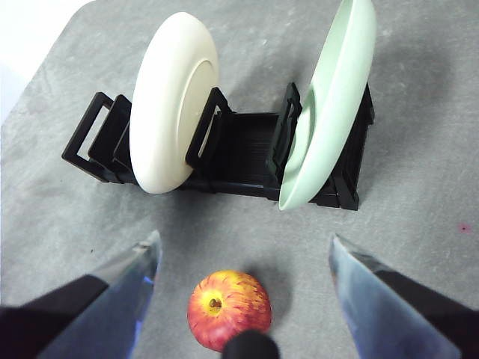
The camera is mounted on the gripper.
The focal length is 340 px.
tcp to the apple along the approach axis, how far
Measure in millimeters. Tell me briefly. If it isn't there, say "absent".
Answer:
Roughly 112 mm ahead of the tips.
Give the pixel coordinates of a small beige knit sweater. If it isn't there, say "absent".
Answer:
absent
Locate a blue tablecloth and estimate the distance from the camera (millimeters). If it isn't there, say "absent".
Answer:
absent
